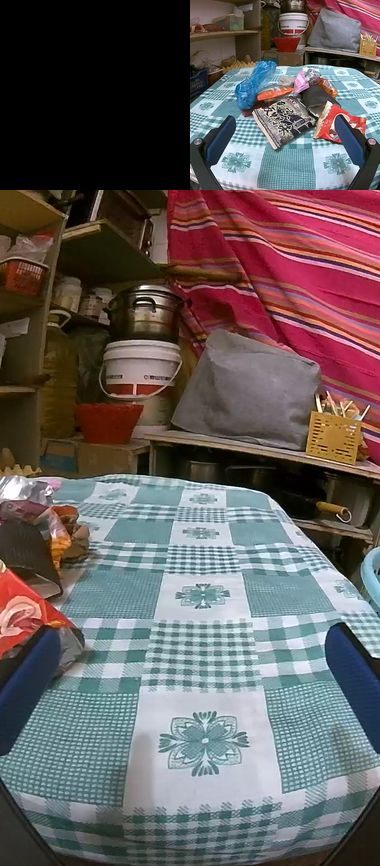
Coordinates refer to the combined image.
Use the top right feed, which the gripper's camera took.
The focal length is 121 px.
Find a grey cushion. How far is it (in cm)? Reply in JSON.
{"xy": [335, 31], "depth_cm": 90.1}
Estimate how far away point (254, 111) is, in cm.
23.4
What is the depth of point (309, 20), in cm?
116.0
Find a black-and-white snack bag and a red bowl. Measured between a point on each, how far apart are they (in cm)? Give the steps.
Black-and-white snack bag: pixel (284, 122), depth ≈ 21.0 cm
Red bowl: pixel (286, 43), depth ≈ 93.9 cm
Difference in the image plane ≈ 38.5 cm
Depth difference = 93.9 - 21.0 = 72.9 cm
Straight-line distance = sqrt(difference in the image plane^2 + depth difference^2) = sqrt(38.5^2 + 72.9^2) = 82.4 cm
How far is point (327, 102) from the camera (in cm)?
22.9
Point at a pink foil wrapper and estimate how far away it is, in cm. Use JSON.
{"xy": [301, 83], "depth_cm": 28.5}
